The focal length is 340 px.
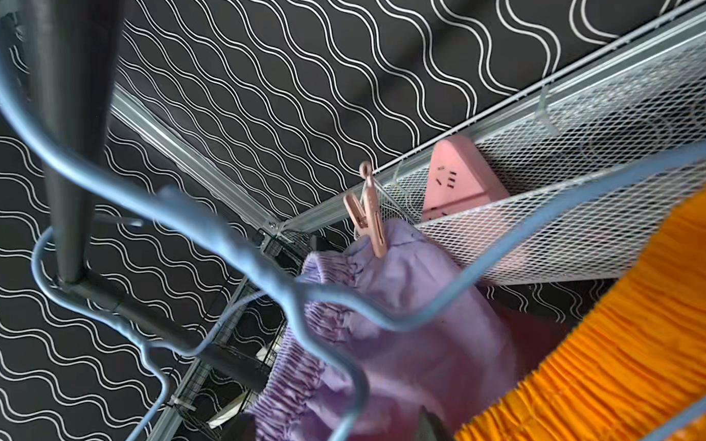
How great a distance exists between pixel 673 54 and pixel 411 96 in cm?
22.3

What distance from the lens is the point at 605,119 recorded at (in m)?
0.286

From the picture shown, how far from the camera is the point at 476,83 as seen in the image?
365 millimetres

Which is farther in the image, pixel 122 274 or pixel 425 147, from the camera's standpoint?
pixel 122 274

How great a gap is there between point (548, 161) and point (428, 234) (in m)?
0.131

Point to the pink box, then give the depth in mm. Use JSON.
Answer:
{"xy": [463, 180], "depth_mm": 330}

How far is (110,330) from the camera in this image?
55.0 centimetres

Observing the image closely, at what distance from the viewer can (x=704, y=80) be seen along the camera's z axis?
0.794 feet

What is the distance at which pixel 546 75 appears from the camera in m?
0.331

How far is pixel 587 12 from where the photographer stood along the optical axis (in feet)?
0.941

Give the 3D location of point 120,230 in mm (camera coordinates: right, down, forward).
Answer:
(-411, 17, 589)

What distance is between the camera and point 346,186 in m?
0.567

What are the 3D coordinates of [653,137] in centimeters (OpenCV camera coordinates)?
(23.2, -5.9, 28.0)

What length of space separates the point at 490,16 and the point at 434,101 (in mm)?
98

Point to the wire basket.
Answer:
(657, 144)

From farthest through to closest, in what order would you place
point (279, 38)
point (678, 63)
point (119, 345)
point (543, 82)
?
point (119, 345)
point (279, 38)
point (543, 82)
point (678, 63)

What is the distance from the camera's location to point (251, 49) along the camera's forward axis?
0.453 meters

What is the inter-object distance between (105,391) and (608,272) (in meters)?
0.692

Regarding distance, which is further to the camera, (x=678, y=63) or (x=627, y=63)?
(x=627, y=63)
